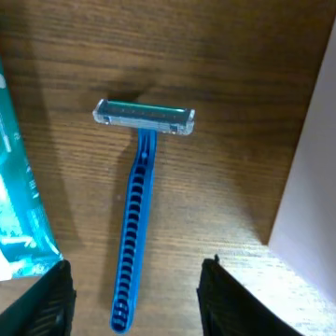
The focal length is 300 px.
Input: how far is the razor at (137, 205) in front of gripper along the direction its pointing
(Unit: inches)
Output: 2.1
